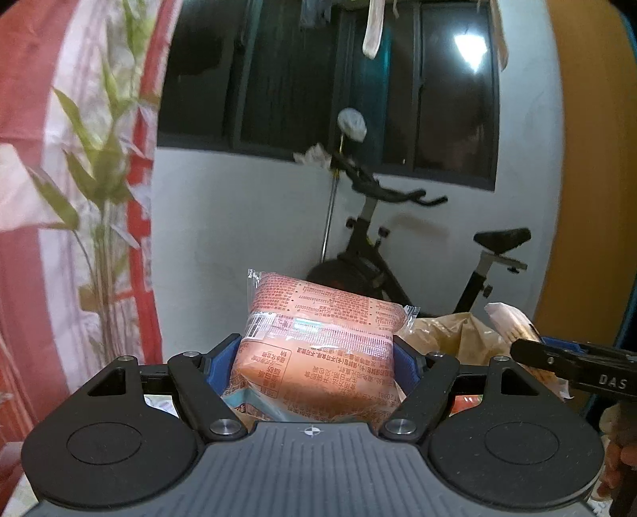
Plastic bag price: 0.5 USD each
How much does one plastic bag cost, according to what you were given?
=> One plastic bag costs 0.5 USD.
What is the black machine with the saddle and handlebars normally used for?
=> It is an exercise bike, used for indoor pedalling workouts.
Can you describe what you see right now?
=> I see a clear-wrapped orange package with printed text held between two black gripper jaws, with an exercise bike, a dark window and a red and white curtain with a plant print behind it.
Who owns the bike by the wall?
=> I can't tell from the image.
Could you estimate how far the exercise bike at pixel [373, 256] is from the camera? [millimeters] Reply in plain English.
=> The exercise bike at pixel [373, 256] has a depth from the camera of 1313 mm.
